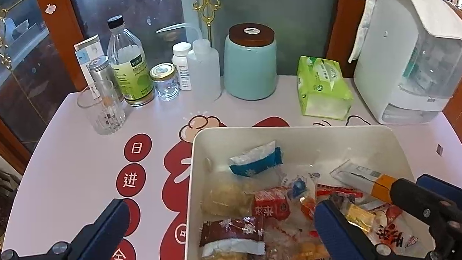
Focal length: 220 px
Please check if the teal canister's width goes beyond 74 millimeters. Yes.
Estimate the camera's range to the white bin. 289 millimeters.
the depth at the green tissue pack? 370 millimeters.
